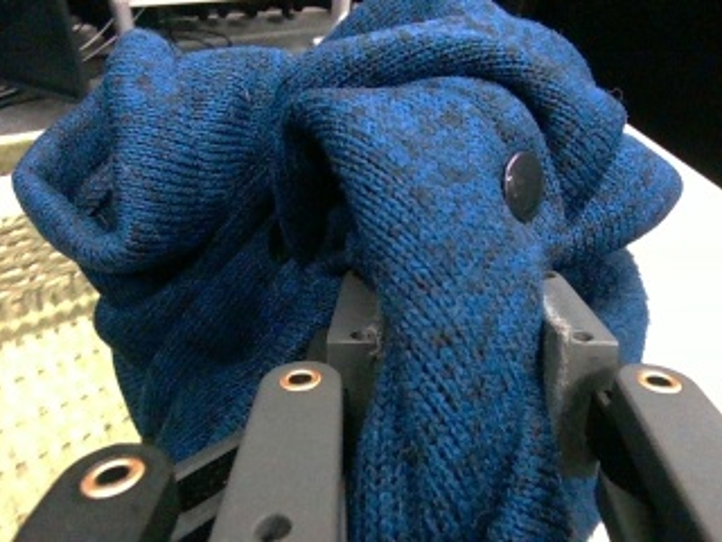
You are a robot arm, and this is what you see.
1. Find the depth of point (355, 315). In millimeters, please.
Approx. 82 millimeters.
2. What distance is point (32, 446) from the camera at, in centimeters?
Approx. 27.8 centimeters.
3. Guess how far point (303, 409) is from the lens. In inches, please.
Approx. 2.6 inches.
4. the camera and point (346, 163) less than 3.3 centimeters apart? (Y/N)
N.
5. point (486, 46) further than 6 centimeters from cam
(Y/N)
Y.
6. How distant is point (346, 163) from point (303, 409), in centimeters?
Approx. 3.8 centimeters.
